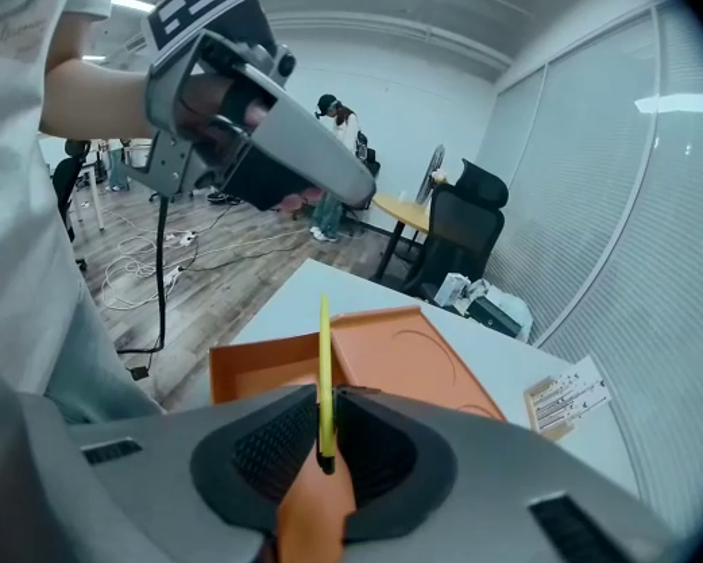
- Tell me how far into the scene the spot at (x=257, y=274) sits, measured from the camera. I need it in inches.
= 59.1
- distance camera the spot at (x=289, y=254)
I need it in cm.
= 190.5
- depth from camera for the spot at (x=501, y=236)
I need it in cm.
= 137.9
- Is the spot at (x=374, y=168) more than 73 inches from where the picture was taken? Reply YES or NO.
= YES.
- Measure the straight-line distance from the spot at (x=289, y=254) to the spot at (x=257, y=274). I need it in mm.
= 478
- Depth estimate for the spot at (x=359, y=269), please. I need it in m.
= 2.090
